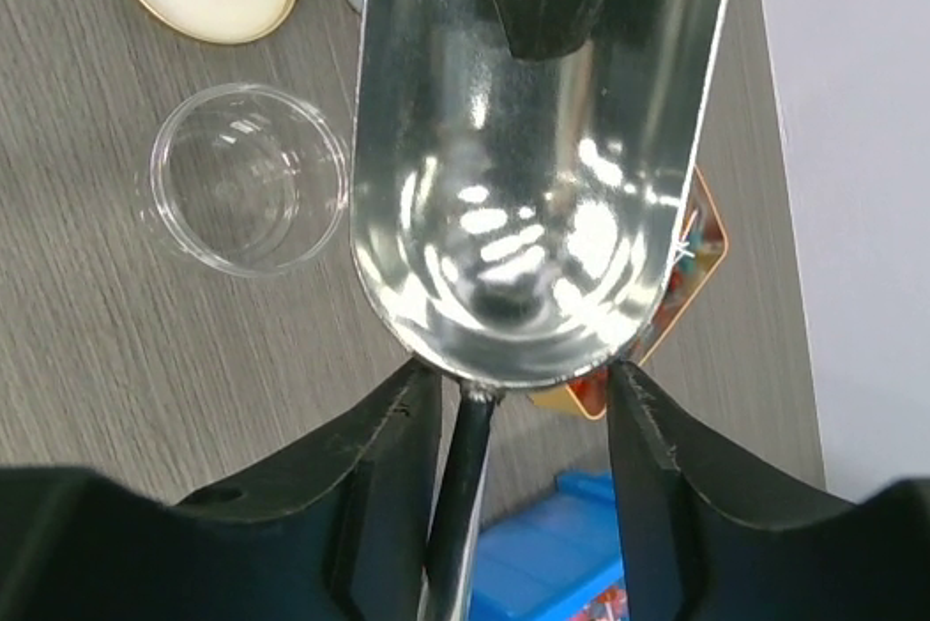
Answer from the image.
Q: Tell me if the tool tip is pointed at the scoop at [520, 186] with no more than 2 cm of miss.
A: Nope
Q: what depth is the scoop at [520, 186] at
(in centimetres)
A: 13.0
